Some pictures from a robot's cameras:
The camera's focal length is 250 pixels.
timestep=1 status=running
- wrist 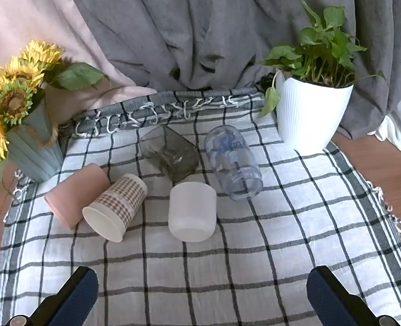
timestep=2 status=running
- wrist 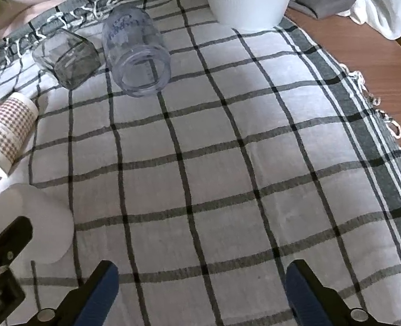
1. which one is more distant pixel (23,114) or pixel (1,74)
pixel (1,74)
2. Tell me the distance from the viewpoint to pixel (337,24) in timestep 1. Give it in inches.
13.3 in
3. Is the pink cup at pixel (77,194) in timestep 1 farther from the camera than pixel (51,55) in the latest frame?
yes
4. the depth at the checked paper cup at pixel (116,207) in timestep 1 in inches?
13.3 in
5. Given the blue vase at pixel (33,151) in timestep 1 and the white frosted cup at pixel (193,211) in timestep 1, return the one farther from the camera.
the blue vase
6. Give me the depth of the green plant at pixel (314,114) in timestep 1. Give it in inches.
15.2 in
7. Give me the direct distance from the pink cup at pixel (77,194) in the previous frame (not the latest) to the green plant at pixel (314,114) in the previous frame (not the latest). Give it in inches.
15.9 in
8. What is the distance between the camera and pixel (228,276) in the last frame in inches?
7.3 in
